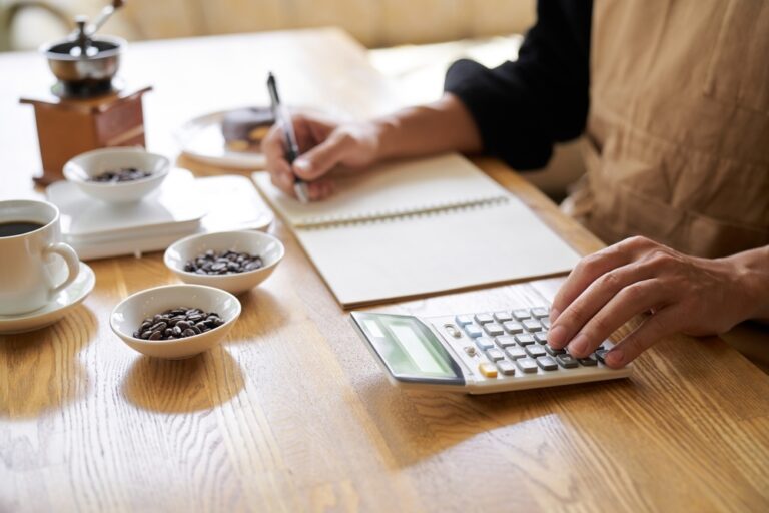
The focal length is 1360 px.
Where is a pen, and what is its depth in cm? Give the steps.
Location: (288, 136)
Edge pixels: (270, 72), (305, 202)
Size in pixels = √((305 - 270)² + (202 - 72)²) = 135 px
True size ≈ 12.2 cm
Depth = focal length × true size / size in pixels = 1360 × 12.2 / 135 = 122.9 cm
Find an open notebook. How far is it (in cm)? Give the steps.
Location: (419, 232)
Edge pixels: (277, 211), (578, 257)
Size in pixels = √((578 - 277)² + (257 - 211)²) = 304 px
True size ≈ 25.6 cm
Depth = focal length × true size / size in pixels = 1360 × 25.6 / 304 = 114.5 cm
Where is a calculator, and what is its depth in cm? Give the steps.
Location: (478, 351)
Edge pixels: (361, 337), (632, 369)
Size in pixels = √((632 - 361)² + (369 - 337)²) = 273 px
True size ≈ 18.9 cm
Depth = focal length × true size / size in pixels = 1360 × 18.9 / 273 = 94.2 cm
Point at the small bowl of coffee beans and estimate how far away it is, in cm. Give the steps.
Location: (175, 320)
Edge pixels: (110, 326), (239, 313)
Size in pixels = √((239 - 110)² + (326 - 313)²) = 130 px
True size ≈ 9.3 cm
Depth = focal length × true size / size in pixels = 1360 × 9.3 / 130 = 97.3 cm
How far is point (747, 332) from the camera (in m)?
1.18
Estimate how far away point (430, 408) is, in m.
0.92
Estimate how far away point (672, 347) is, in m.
0.99
